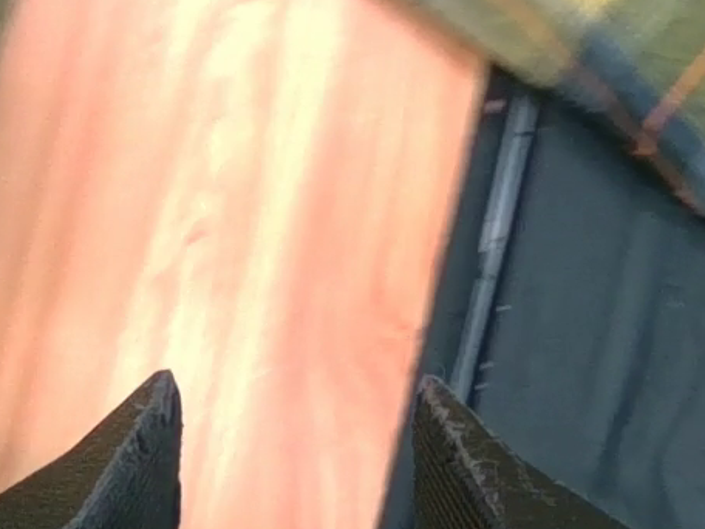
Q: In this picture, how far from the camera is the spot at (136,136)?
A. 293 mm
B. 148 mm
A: A
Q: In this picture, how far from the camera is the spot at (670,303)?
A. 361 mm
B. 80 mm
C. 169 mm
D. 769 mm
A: A
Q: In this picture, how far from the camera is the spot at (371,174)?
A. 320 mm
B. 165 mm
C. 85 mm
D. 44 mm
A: A
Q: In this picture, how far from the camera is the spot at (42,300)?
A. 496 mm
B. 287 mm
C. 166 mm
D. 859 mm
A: B
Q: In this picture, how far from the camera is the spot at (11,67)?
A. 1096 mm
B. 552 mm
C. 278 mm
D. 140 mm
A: C
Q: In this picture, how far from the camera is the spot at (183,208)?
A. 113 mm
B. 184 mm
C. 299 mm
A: C
